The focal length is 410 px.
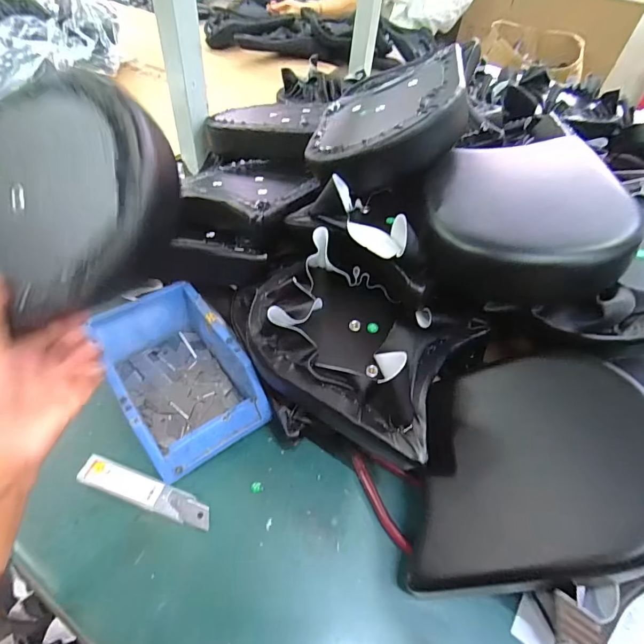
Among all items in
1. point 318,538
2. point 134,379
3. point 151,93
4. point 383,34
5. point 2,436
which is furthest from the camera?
point 383,34

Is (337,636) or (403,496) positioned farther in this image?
(403,496)

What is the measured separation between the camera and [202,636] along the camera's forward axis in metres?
0.321

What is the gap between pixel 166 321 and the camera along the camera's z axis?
0.478 meters

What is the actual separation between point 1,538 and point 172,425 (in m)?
0.185

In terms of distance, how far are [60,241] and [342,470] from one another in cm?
31.6

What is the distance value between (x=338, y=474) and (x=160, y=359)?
241mm

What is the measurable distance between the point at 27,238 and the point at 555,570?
1.447ft

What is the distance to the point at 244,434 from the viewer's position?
15.92 inches

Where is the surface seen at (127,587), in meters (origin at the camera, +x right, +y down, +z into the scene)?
(-0.161, 0.220, 0.338)

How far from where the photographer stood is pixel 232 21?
115.1 centimetres

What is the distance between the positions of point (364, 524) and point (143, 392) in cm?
26.9

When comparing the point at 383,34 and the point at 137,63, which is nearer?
the point at 137,63

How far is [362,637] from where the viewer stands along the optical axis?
336mm

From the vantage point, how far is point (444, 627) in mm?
343

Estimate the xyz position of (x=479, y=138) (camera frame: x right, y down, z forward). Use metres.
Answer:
(0.192, -0.224, 0.497)

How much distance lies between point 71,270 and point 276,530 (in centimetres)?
27.9

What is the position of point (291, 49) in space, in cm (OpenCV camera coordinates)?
(-8.4, -76.0, 113.8)

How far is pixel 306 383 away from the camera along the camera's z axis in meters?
0.358

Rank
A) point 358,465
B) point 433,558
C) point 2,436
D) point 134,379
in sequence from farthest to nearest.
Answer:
point 134,379 > point 358,465 > point 433,558 > point 2,436

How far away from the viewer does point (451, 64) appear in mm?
444

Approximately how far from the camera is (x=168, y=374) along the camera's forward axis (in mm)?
462

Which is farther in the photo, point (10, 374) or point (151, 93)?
point (151, 93)
